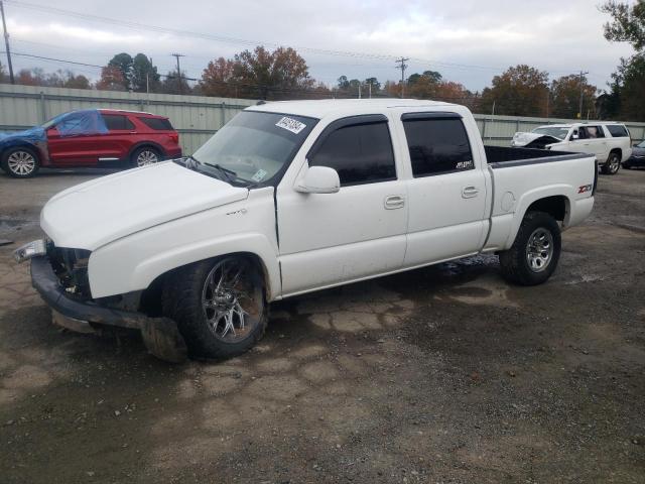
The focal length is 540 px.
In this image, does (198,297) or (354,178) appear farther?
(354,178)

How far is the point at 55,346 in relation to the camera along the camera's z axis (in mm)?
4145

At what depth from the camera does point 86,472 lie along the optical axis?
2.79 meters

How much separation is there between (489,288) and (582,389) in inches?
83.0

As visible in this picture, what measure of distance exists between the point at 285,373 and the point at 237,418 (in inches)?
25.0

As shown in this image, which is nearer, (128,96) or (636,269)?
(636,269)

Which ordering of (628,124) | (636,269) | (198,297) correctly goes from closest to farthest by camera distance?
(198,297)
(636,269)
(628,124)

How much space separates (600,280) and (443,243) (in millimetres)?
2445

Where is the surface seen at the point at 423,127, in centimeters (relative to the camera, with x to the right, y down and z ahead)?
(91, -103, 488)

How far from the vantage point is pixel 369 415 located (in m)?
3.35

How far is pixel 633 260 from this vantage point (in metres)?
7.14

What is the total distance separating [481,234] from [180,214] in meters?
2.97

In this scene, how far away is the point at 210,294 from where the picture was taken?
3895 mm

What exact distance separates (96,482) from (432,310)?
130 inches

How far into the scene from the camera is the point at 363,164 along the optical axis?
4457 millimetres

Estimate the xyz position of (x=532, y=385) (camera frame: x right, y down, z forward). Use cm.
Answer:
(146, 100, 379)

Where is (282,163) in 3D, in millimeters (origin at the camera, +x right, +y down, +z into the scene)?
(-302, -593, 4121)

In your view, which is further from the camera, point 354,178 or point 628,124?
point 628,124

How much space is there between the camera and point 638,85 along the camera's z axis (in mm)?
44000

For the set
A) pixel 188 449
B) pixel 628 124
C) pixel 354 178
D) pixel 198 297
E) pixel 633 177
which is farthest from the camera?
pixel 628 124

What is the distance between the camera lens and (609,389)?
378cm

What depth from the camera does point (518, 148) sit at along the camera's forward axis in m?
6.70

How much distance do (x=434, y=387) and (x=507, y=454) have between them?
77cm
